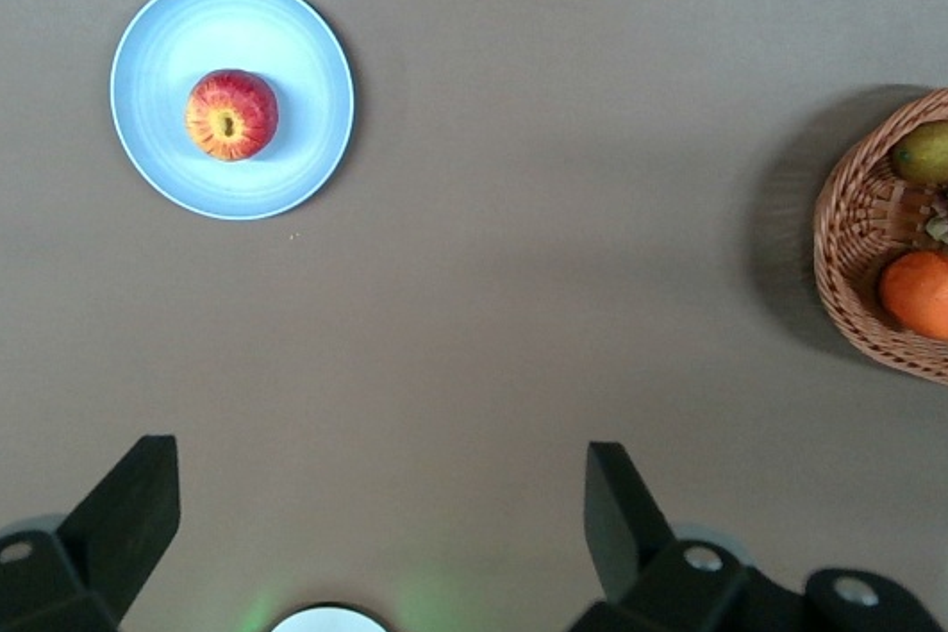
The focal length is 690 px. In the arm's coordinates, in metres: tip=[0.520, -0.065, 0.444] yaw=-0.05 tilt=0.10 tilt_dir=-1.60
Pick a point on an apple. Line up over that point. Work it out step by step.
Apple: pixel (232, 106)
Where the gripper would land: (413, 193)
Gap right in the image ≈ -0.133 m
Gap up in the image ≈ 0.079 m
Image right, in the arm's axes = (cos(yaw), sin(yaw)) = (cos(-0.05), sin(-0.05)) = (0.999, -0.050)
Image up, in the arm's axes = (-sin(yaw), cos(yaw)) = (0.050, 0.999)
Move = gap right · image right + gap up · image up = -0.133 · (0.999, -0.050) + 0.079 · (0.050, 0.999) = (-0.129, 0.086) m
Goal = tip + move = (0.520, -0.065) + (-0.129, 0.086) = (0.391, 0.021) m
Length of the move = √((-0.129)² + 0.086²) = 0.155 m
Lined up already (within 0.02 m)? 0.155 ≥ 0.02, so no
